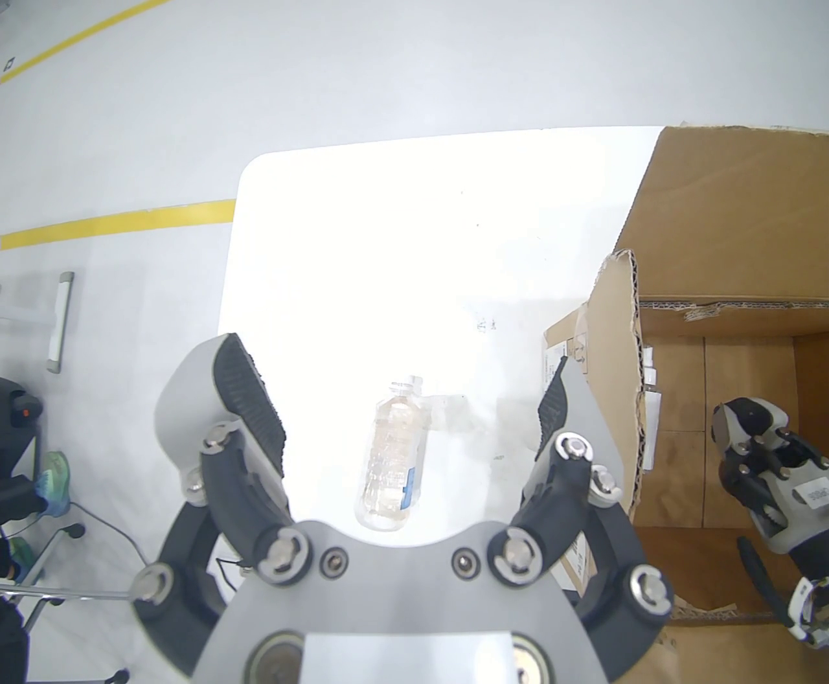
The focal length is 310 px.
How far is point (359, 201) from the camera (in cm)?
45.8
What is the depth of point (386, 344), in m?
0.426
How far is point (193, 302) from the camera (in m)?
1.223
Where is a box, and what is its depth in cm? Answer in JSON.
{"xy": [715, 274], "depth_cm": 19.8}
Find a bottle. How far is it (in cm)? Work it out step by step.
Location: (386, 497)
Edge pixels: (380, 530), (411, 375)
Size in the image = √((411 - 380)² + (530 - 375)²) = 158 px
Actual size ≈ 20.8 cm
Depth = focal length × actual size / size in the image = 310 × 20.8 / 158 = 40.8 cm
